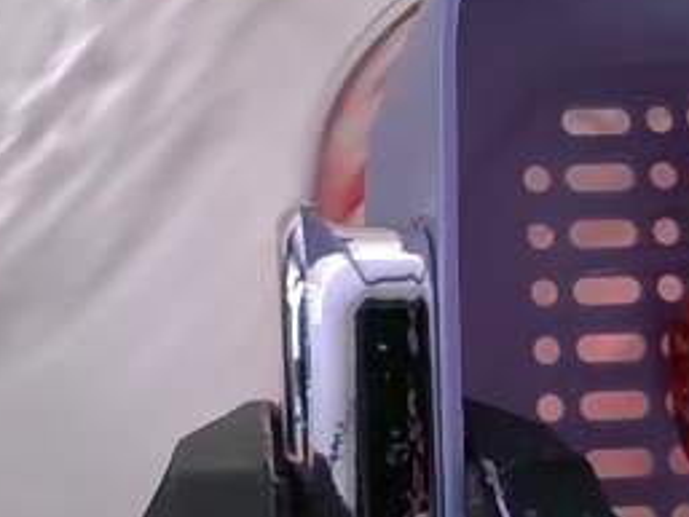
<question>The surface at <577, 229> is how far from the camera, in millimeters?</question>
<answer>About 148 millimeters.</answer>
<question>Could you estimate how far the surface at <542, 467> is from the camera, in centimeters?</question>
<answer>7.7 centimeters or so.</answer>
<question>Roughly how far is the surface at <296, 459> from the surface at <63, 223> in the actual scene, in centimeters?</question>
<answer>Around 16.6 centimeters.</answer>
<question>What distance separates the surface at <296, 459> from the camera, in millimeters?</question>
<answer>That's 78 millimeters.</answer>
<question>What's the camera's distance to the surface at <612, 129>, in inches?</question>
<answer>Roughly 5.9 inches.</answer>
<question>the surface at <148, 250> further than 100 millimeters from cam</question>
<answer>Yes.</answer>
